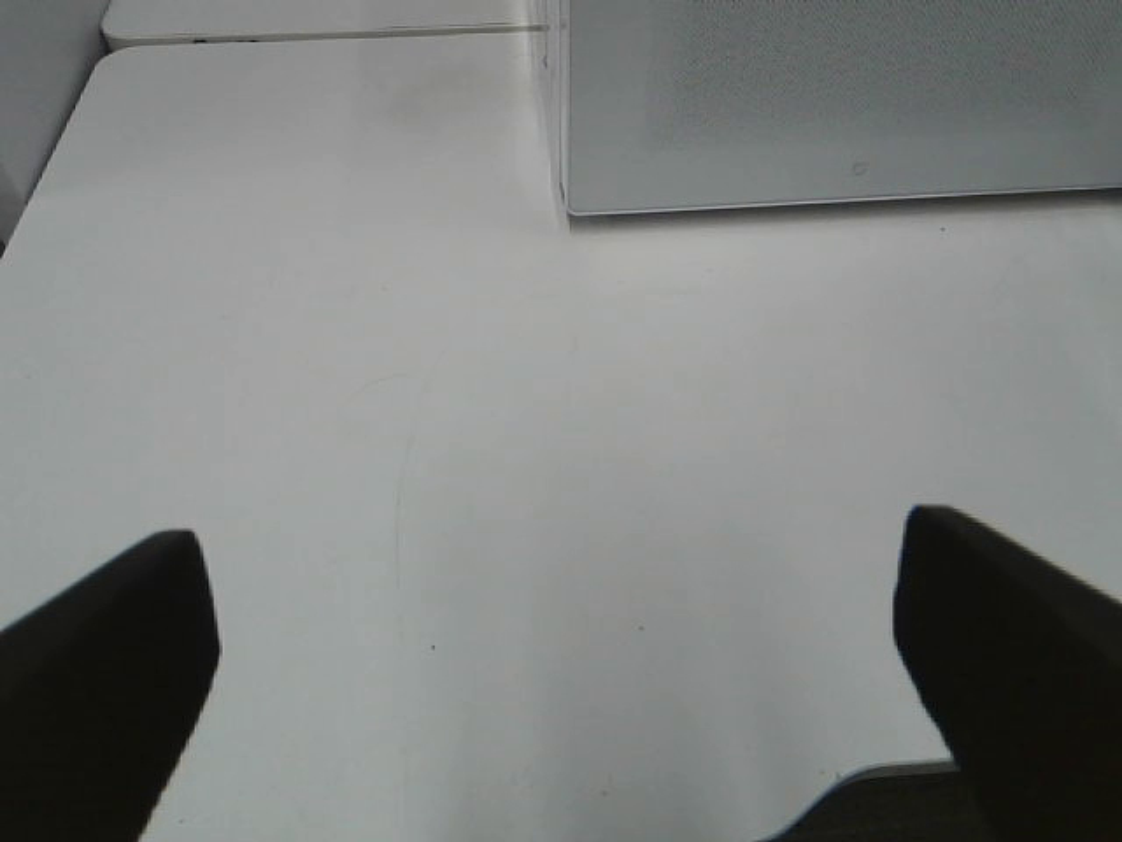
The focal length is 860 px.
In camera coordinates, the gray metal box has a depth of 483 mm.
